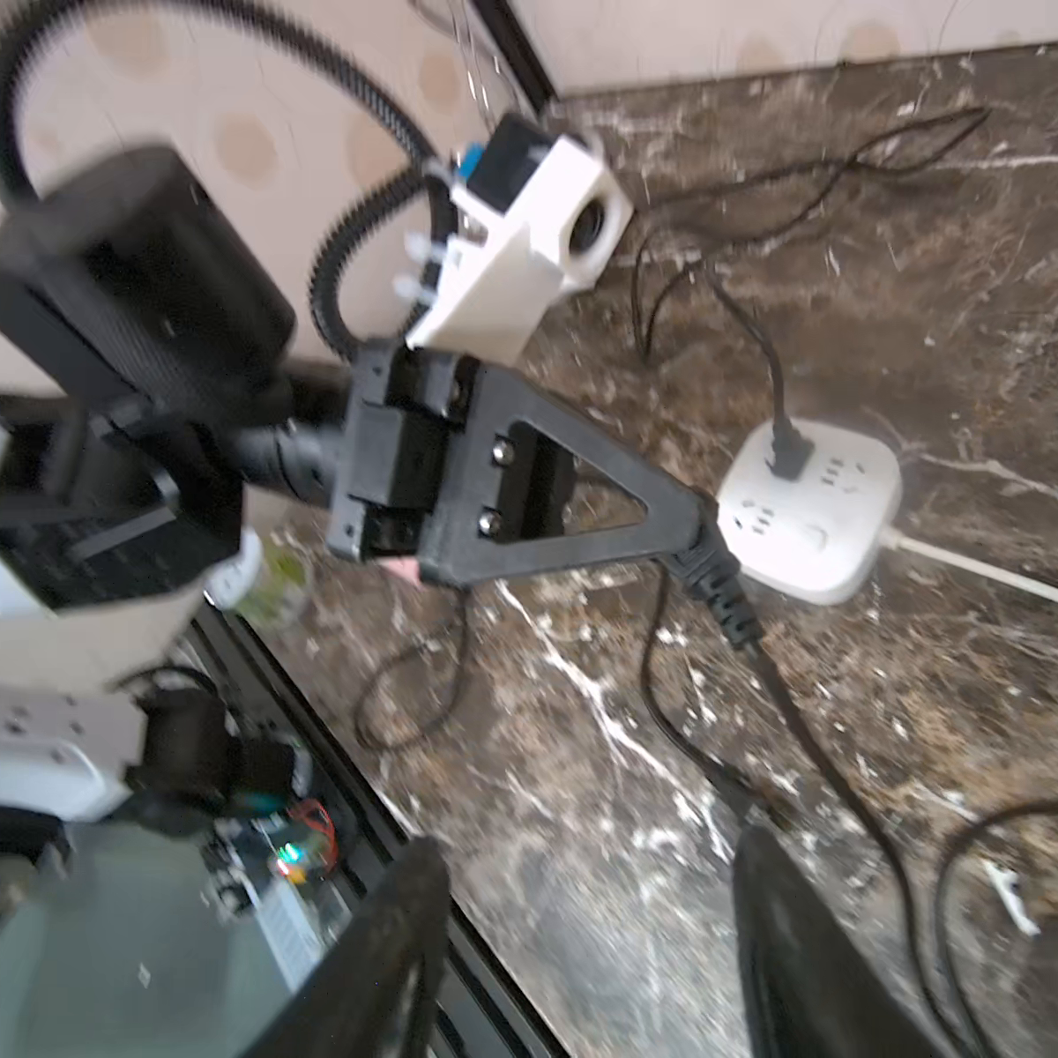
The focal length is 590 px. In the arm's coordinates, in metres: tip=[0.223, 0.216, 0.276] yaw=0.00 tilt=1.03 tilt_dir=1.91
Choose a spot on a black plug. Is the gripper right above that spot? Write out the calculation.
Black plug: at (718, 585)
Where the gripper would land: (846, 862)
Error right in the picture ≈ 0.005 m (measured in the arm's xy plane; from this camera angle, the point appears left of the landing spot)
Error up in the picture ≈ 0.069 m
Picture right, in the arm's axes = (cos(yaw), sin(yaw)) = (cos(0.00), sin(0.00)) = (1.000, 0.000)
Picture up, in the arm's axes = (-sin(yaw), cos(yaw)) = (0.000, 1.000)
Move = error right × picture right + error up × picture up = 0.005 × (1.000, 0.000) + 0.069 × (0.000, 1.000) = (0.005, 0.069) m
Goal = tip + move = (0.223, 0.216) + (0.005, 0.069) = (0.228, 0.285) m
Distance to move = √(0.005² + 0.069²) = 0.069 m
Lined up (within 0.02 m)? 0.069 ≥ 0.02, so no
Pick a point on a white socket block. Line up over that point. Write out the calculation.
White socket block: at (809, 510)
Where the gripper would land: (846, 862)
Error right in the picture ≈ 0.016 m (measured in the arm's xy plane; from this camera angle, the point appears left of the landing spot)
Error up in the picture ≈ 0.175 m
Picture right, in the arm's axes = (cos(yaw), sin(yaw)) = (cos(0.00), sin(0.00)) = (1.000, 0.000)
Picture up, in the arm's axes = (-sin(yaw), cos(yaw)) = (0.000, 1.000)
Move = error right × picture right + error up × picture up = 0.016 × (1.000, 0.000) + 0.175 × (0.000, 1.000) = (0.016, 0.175) m
Goal = tip + move = (0.223, 0.216) + (0.016, 0.175) = (0.239, 0.391) m
Distance to move = √(0.016² + 0.175²) = 0.176 m
Lined up before moving (within 0.02 m)? 0.176 ≥ 0.02, so no
